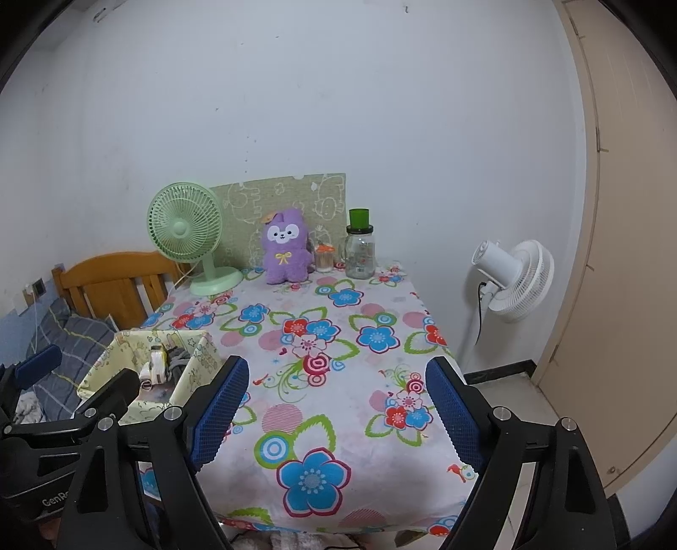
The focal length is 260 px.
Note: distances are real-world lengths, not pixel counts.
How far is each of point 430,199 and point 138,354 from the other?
0.880m

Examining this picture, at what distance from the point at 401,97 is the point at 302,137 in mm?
334

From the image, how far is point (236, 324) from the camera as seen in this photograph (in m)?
0.545

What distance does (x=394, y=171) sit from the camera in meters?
0.730

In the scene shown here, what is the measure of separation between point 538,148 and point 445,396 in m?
1.099

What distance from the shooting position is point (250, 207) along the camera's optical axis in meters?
0.765

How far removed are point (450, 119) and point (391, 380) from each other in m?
0.788

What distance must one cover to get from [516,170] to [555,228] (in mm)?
348

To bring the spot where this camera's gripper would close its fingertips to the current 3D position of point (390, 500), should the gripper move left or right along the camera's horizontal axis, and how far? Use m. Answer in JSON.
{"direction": "right", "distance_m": 0.058}

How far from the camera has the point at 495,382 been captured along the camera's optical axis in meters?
1.186

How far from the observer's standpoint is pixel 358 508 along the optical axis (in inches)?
8.20

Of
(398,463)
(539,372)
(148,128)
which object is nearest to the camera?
(398,463)

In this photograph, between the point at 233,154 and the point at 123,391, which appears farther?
the point at 233,154

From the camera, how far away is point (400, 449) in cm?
27.5

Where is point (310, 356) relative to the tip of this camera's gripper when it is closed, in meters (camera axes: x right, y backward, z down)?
(-0.047, -0.319, 0.080)

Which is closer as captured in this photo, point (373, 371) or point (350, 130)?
point (373, 371)

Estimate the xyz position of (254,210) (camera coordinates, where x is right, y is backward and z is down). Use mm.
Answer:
(-259, -770, -253)

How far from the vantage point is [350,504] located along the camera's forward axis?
0.700 ft

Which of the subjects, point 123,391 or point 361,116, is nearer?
point 123,391

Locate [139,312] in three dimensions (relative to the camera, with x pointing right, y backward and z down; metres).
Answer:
(-0.842, -0.879, 0.096)

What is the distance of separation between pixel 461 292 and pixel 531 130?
722 mm

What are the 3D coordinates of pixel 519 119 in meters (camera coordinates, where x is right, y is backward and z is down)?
(0.667, -0.619, -0.621)

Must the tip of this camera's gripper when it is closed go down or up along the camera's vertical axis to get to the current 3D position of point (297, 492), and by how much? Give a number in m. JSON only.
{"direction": "down", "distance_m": 0.193}

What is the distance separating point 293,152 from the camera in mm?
694

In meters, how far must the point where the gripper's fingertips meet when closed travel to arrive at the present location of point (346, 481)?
0.216

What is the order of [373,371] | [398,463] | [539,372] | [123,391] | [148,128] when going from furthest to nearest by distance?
[539,372] → [148,128] → [373,371] → [398,463] → [123,391]

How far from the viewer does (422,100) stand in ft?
2.036
